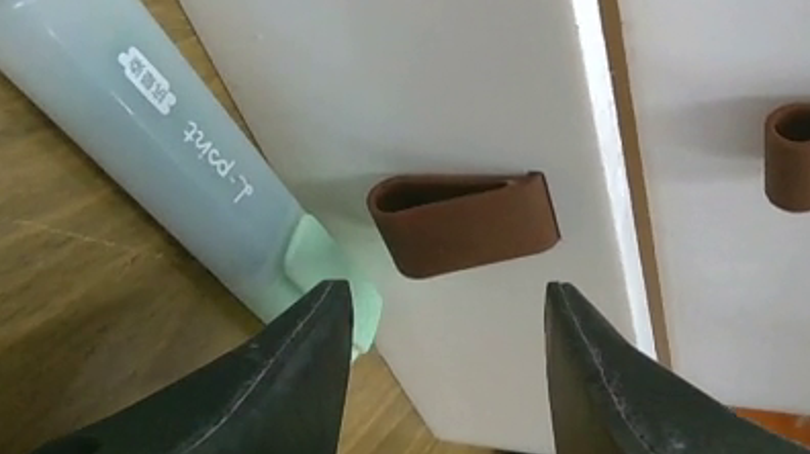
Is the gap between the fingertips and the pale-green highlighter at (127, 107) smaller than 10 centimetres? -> yes
